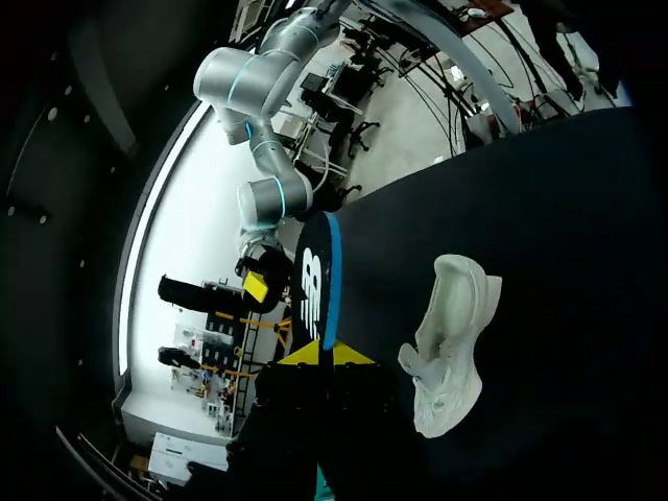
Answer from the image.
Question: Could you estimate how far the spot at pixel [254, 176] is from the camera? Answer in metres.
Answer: About 3.08 m.

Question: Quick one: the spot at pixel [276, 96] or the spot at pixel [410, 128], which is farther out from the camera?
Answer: The spot at pixel [410, 128].

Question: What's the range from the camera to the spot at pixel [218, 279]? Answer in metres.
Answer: About 2.82 m.

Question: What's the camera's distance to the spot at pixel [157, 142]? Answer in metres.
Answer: About 2.13 m.

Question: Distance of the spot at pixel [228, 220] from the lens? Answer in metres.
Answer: About 2.91 m.

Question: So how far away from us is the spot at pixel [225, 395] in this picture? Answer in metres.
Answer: About 2.43 m.

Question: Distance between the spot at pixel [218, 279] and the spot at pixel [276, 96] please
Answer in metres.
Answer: About 2.99 m.

